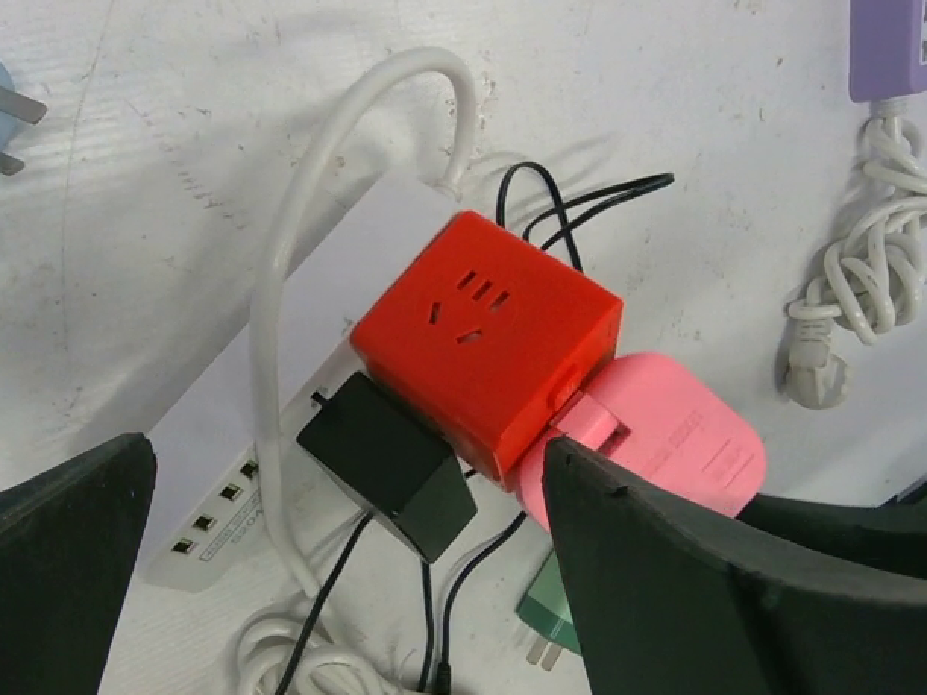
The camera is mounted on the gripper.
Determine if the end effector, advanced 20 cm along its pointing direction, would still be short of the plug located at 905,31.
yes
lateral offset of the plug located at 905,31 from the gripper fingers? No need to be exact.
right by 29 cm
